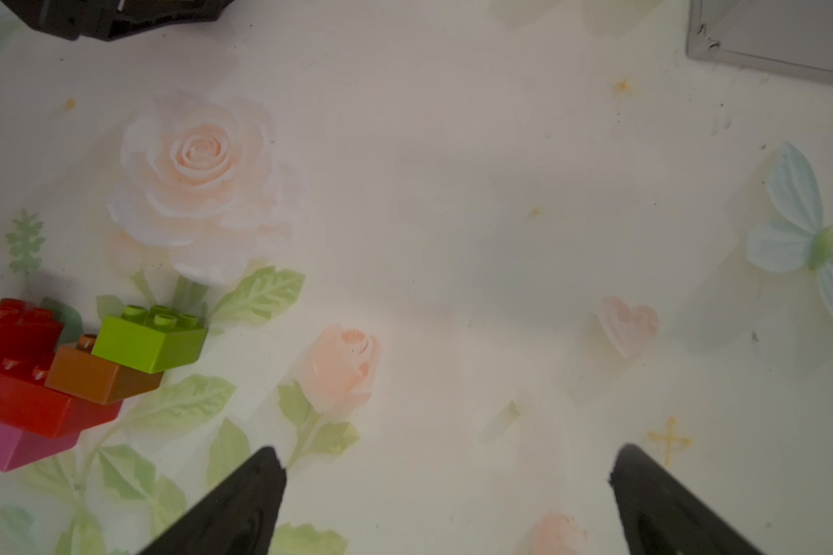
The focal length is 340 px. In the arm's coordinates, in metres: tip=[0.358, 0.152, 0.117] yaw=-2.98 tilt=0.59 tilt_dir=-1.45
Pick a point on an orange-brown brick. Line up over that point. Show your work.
Orange-brown brick: at (100, 378)
Going straight down, the gripper lands at: (444, 379)
Error right in the image ≈ -0.170 m
Error up in the image ≈ 0.007 m
Image right, in the arm's axes = (cos(yaw), sin(yaw)) = (cos(-2.98), sin(-2.98)) = (-0.987, -0.161)
Image up, in the arm's axes = (-sin(yaw), cos(yaw)) = (0.161, -0.987)
Move = error right × image right + error up × image up = -0.170 × (-0.987, -0.161) + 0.007 × (0.161, -0.987) = (0.169, 0.020) m
Target = tip + move = (0.358, 0.152) + (0.169, 0.020) = (0.527, 0.172) m
Distance to move = √(0.169² + 0.020²) = 0.170 m
Lined up to begin with (within 0.02 m)? 0.170 ≥ 0.02, so no
